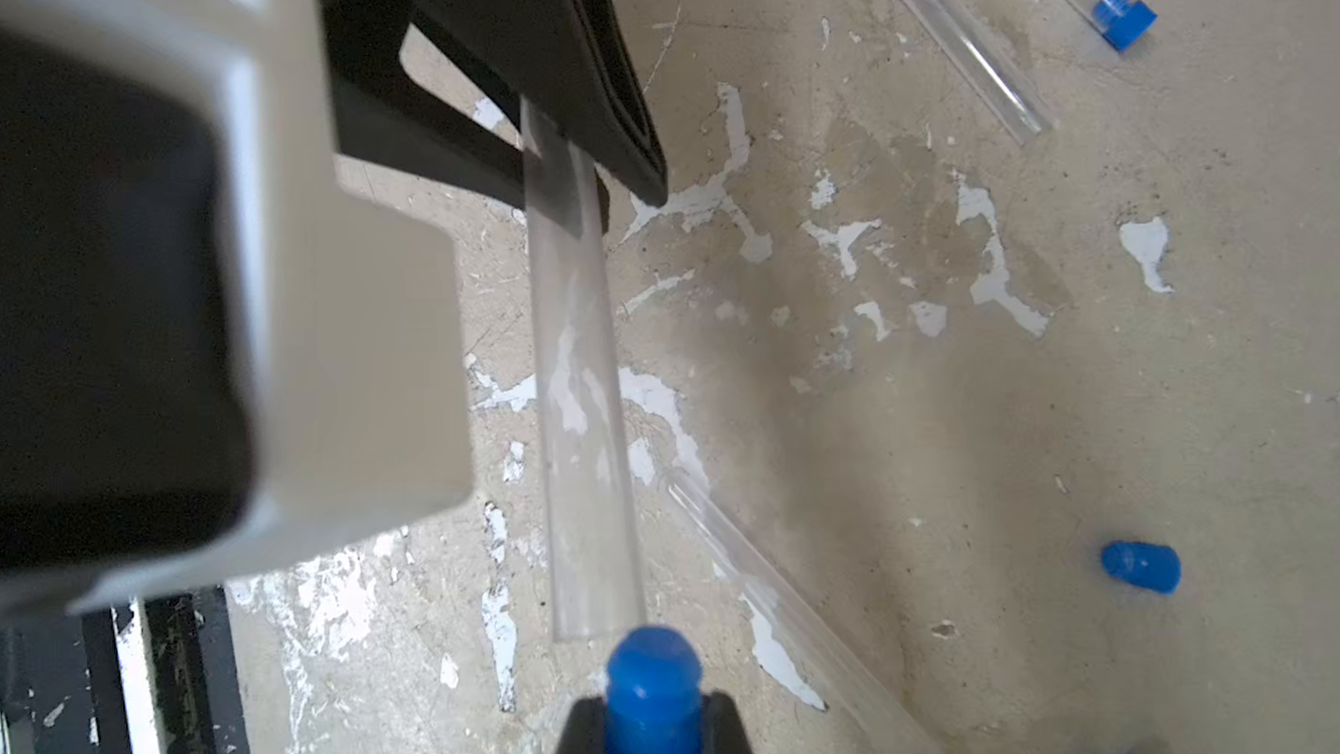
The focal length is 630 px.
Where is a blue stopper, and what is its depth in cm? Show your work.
Position in the image: (655, 670)
Edges: (605, 727), (700, 729)
Span in pixels = √((700 - 605)² + (729 - 727)²) = 95 px
Actual span ≈ 1.3 cm
Depth = focal length × actual span / span in pixels = 630 × 1.3 / 95 = 8.6 cm
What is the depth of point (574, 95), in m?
0.11
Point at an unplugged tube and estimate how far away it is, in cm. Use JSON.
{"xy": [848, 686], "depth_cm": 23.1}
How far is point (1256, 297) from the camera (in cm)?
25.9
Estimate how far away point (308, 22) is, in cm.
5.0
